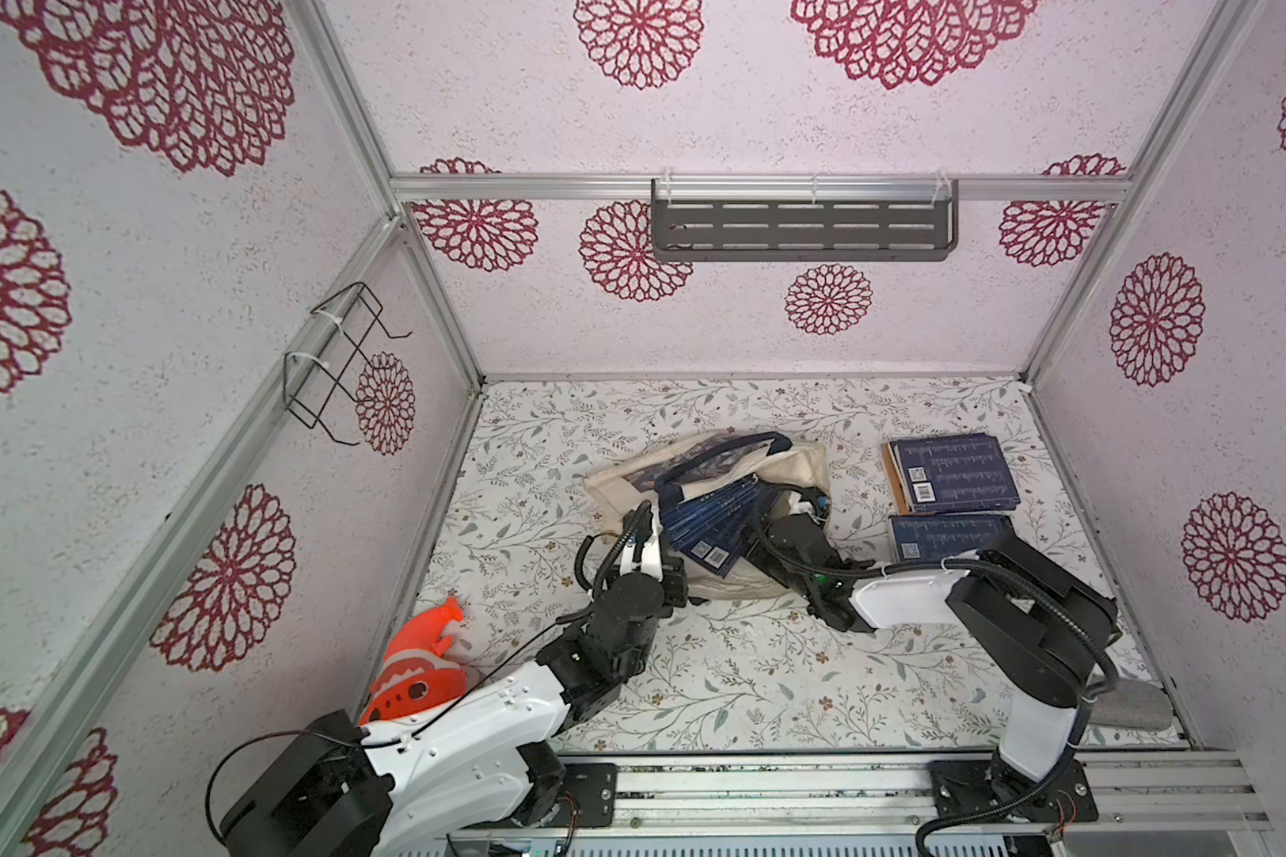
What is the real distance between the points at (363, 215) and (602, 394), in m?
0.499
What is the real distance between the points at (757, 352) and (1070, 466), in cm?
66.0
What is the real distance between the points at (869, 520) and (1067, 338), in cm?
56.3
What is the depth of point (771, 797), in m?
0.769
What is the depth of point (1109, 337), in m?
1.049
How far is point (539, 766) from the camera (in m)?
0.649
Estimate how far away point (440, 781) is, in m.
0.493
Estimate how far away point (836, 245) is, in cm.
95.8
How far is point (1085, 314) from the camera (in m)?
1.115
